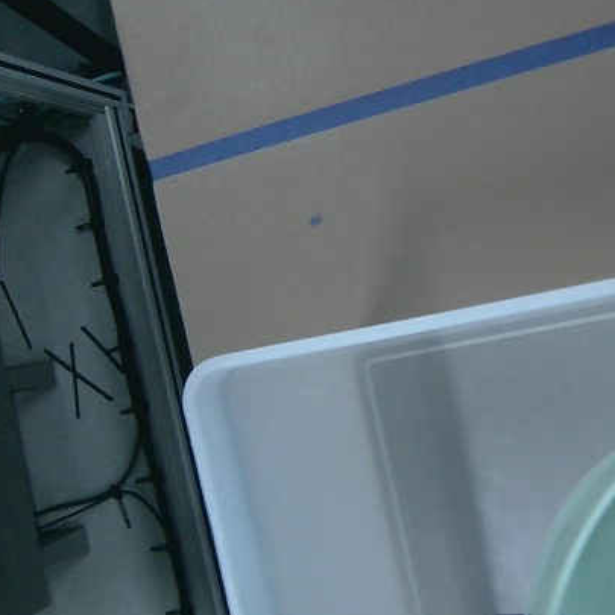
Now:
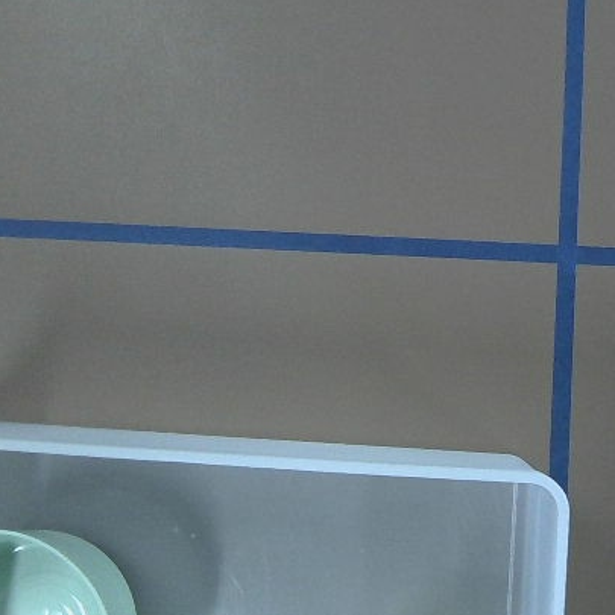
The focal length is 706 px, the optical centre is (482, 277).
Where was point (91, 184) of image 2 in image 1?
[404, 32]
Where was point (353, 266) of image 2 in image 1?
out of view
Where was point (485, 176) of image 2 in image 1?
out of view
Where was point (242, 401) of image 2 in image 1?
out of view
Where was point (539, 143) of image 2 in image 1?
out of view
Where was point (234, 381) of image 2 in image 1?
out of view
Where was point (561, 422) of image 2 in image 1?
out of view
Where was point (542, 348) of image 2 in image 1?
out of view
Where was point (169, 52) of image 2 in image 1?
out of view
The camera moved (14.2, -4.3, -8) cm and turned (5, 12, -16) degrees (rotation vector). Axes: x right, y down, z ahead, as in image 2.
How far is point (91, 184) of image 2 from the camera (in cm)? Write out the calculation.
In image 1: (404, 32)
Lens distortion: small
Without the rotation = (404, 32) rotated by (-5, -12, 16) degrees = (319, 59)
Shift in x = 319 - 91 = 228 px
Pixels from centre = 319 - 482 = -163 px
Depth = (focal length * move right - pixels from centre * move ahead) / shift = (706 * 14.2 - (-163) * (-8)) / 228 = (10025.2 - 1304) / 228 = 8721.2 / 228 = 38.3 cm
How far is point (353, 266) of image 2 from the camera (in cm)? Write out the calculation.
In image 1: out of view, so can't triangulate
Depth ≈ 37.8 cm
